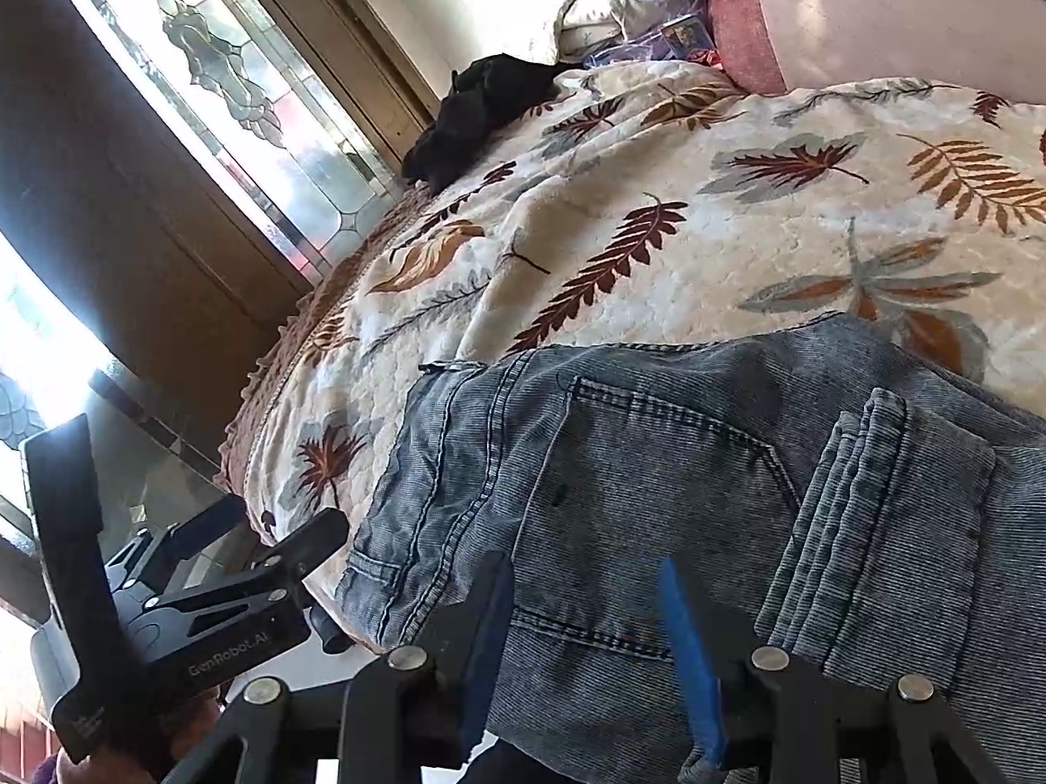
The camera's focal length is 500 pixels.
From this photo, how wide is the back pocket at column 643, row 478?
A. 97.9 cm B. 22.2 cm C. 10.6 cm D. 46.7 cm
C. 10.6 cm
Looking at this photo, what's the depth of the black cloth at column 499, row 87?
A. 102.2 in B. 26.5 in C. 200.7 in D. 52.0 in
B. 26.5 in
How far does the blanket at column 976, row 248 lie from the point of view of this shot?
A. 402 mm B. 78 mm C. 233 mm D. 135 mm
C. 233 mm
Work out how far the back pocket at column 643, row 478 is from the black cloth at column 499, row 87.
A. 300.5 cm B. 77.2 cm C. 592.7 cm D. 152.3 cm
B. 77.2 cm
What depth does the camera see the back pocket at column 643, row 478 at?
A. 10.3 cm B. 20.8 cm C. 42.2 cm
B. 20.8 cm
